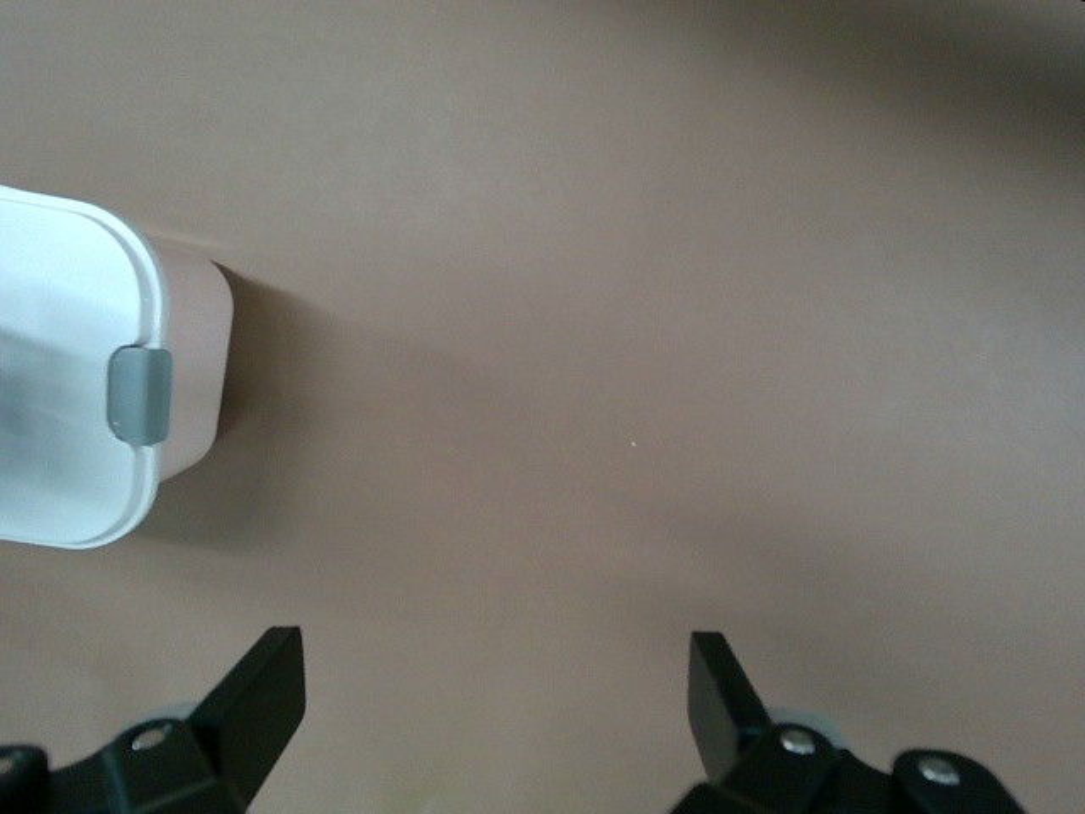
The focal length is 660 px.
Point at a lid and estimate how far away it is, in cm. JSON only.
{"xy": [85, 360], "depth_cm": 43.0}
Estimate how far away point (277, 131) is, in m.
0.553
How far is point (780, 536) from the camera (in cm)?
57.2
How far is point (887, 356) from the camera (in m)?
0.542
